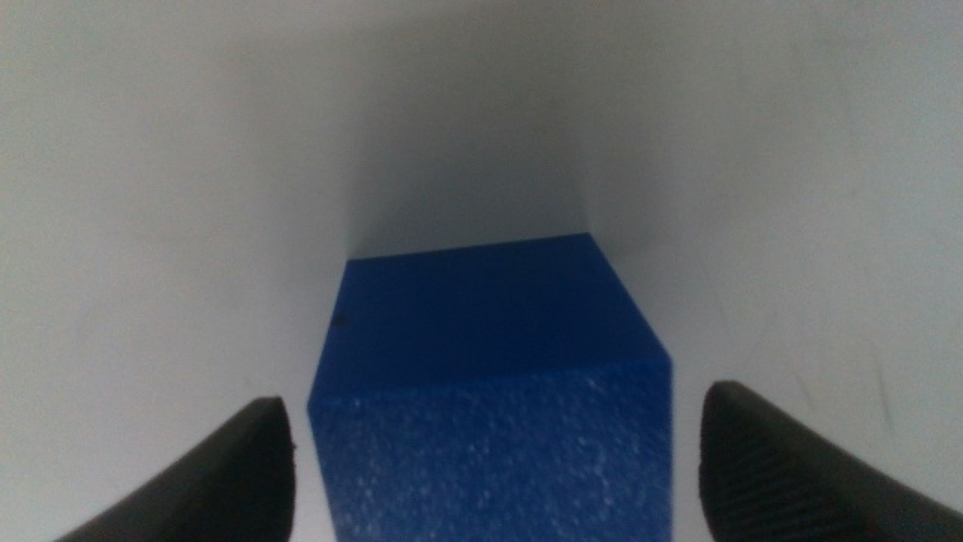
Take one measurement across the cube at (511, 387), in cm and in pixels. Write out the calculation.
True size: about 4.6 cm
Edge pixels: (313, 387), (670, 387)
Apparent size = 670 - 313 = 357 px
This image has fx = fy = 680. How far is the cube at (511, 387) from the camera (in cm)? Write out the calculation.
Depth = focal length * true size / apparent size = 680 * 4.6 / 357 = 8.8 cm
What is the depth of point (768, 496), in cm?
9.5
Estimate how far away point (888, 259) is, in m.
0.140
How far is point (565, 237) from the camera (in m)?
0.133
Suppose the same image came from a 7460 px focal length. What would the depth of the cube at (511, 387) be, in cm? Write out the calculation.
Depth = focal length * true size / apparent size = 7460 * 4.6 / 357 = 96.1 cm
